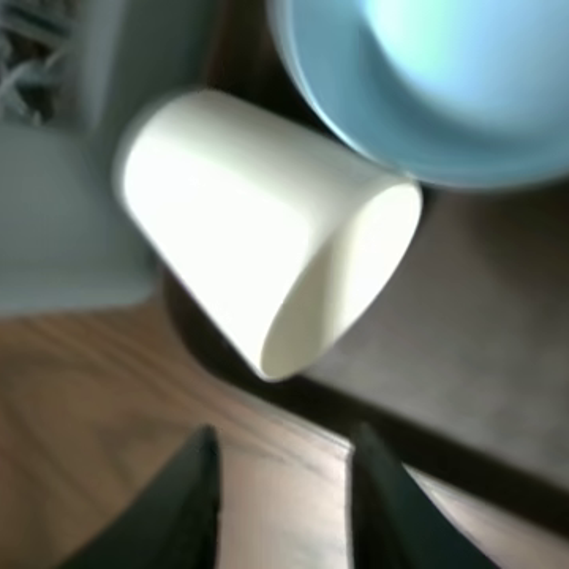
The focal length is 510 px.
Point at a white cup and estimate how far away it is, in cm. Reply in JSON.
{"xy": [277, 220], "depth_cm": 13.0}
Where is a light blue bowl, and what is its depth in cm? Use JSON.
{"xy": [452, 150], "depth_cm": 16.9}
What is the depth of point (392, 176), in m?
0.139
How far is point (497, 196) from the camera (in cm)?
17.3
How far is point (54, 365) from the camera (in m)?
0.273
